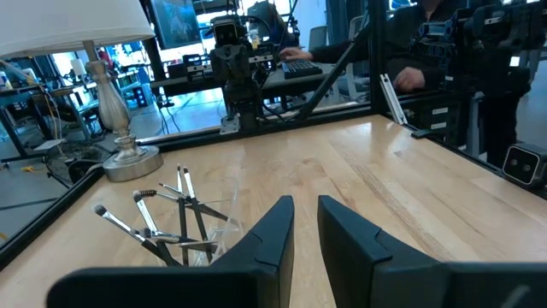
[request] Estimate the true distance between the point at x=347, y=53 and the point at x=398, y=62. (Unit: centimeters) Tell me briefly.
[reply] About 18.2 cm.
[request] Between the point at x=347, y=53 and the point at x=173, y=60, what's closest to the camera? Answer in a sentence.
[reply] The nearer one is the point at x=347, y=53.
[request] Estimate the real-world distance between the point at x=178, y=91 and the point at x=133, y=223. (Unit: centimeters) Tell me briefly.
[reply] Straight line: 76.8 cm.
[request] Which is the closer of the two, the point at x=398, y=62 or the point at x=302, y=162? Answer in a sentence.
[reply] The point at x=302, y=162 is closer to the camera.
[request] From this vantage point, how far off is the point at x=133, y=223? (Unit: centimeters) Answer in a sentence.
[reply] The camera is 44.0 cm from the point at x=133, y=223.
